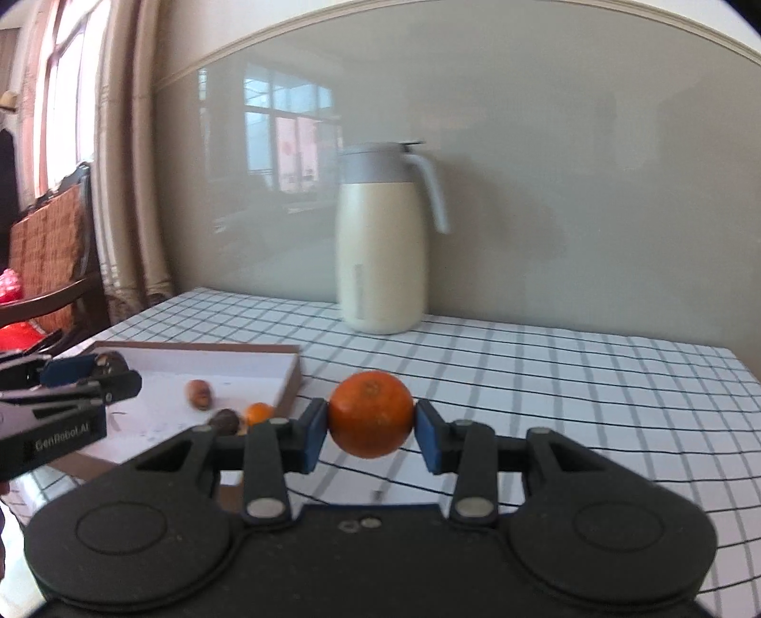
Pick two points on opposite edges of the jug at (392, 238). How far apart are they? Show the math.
Physical size ~ 26.9 cm
Opposite edges: (392, 142), (392, 333)
Size in pixels = 333 - 142 = 191 px
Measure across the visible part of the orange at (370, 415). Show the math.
Physical size ~ 3.5 cm
Opposite edges: (370, 371), (370, 458)
Size in pixels = 458 - 371 = 87 px
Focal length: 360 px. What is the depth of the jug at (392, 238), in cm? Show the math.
Depth = focal length * physical size / size in pixels = 360 * 26.9 / 191 = 50.7 cm
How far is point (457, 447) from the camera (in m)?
0.09
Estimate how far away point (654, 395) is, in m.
0.32
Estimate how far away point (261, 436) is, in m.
0.08
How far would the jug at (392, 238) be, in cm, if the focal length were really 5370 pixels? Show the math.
Depth = focal length * physical size / size in pixels = 5370 * 26.9 / 191 = 756.3 cm
